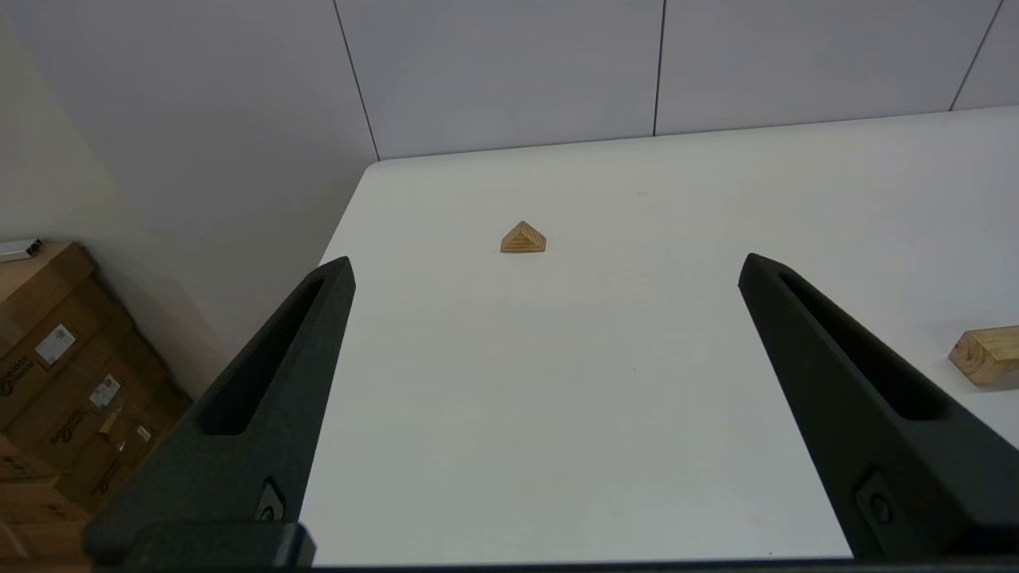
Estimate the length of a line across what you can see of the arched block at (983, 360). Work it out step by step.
Physical size ≈ 4.1 cm
Endpoints: (983, 329), (983, 387)
Size in pixels = 387 − 329 = 58 px
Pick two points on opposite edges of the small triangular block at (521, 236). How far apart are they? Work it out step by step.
Physical size ≈ 4.2 cm
Endpoints: (504, 236), (544, 236)
Size in pixels = 544 − 504 = 40 px
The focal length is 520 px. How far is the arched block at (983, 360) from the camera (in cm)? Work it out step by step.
Depth = focal length × physical size / size in pixels = 520 × 4.1 / 58 = 36.8 cm
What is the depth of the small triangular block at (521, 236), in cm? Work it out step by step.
Depth = focal length × physical size / size in pixels = 520 × 4.2 / 40 = 54.6 cm
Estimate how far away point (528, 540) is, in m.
0.315
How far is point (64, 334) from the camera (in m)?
0.898
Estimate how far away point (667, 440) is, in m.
0.360
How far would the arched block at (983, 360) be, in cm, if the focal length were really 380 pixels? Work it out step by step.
Depth = focal length × physical size / size in pixels = 380 × 4.1 / 58 = 26.9 cm
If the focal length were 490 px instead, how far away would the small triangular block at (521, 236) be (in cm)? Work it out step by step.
Depth = focal length × physical size / size in pixels = 490 × 4.2 / 40 = 51.5 cm
